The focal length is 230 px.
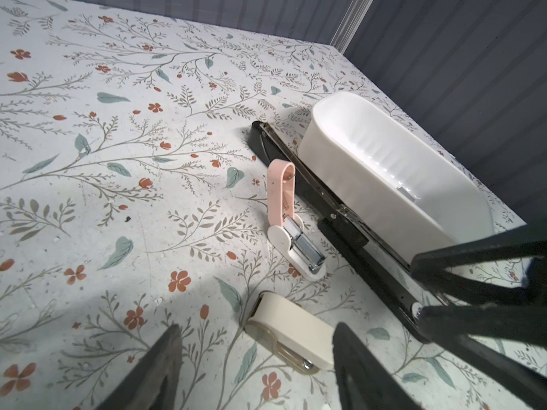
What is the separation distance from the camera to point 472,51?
55.5 cm

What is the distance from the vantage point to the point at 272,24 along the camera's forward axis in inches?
23.34

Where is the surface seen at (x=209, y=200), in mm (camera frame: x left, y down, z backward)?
(65, -4, -225)

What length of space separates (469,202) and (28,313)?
465 millimetres

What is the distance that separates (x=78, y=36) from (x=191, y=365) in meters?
0.39

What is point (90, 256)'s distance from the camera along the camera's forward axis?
15.7cm

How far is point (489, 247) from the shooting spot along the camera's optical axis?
12.9 centimetres

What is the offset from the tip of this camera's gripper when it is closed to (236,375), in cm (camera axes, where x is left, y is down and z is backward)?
(1.8, 5.9, -6.3)

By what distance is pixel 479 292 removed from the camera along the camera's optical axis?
143 mm

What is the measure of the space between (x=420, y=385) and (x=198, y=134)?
12.63 inches

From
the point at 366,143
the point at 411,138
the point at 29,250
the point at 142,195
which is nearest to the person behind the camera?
the point at 29,250

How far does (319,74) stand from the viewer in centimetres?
53.2

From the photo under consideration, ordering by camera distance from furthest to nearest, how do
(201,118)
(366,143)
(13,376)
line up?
(366,143) → (201,118) → (13,376)

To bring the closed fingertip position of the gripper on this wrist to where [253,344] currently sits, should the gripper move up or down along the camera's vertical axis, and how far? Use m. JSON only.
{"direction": "down", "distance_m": 0.047}

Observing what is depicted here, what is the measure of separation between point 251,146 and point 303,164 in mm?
70

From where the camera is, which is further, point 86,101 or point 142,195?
point 86,101

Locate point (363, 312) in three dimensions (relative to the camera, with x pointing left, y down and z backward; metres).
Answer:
(-0.086, 0.097, -0.229)

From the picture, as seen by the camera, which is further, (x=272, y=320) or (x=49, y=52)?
(x=49, y=52)

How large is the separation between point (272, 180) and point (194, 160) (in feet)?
0.34

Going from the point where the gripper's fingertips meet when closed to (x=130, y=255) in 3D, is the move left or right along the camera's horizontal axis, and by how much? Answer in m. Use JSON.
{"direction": "left", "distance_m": 0.103}

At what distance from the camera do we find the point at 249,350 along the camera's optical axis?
0.17 metres

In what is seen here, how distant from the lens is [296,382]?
171 mm

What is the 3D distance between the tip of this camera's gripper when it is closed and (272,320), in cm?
6.6

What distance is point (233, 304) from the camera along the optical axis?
0.18 metres

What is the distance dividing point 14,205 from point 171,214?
0.11 meters

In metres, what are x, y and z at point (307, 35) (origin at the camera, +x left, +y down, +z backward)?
(-0.096, -0.462, -0.682)
